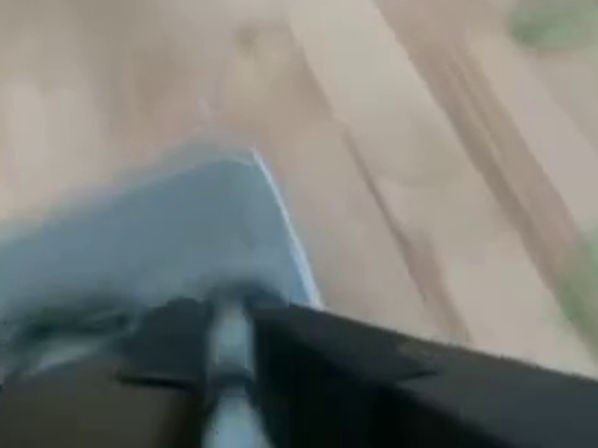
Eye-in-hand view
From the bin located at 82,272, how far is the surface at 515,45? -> ~241 millimetres.
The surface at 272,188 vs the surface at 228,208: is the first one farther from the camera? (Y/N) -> N.
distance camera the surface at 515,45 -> ~379 millimetres.
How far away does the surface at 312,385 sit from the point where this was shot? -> ~80 millimetres.
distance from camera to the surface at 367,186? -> ~360 millimetres.
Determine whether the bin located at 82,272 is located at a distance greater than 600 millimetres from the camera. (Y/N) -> N.
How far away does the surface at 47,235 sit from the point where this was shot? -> ~301 millimetres.
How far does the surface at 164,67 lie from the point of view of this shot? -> ~421 millimetres.
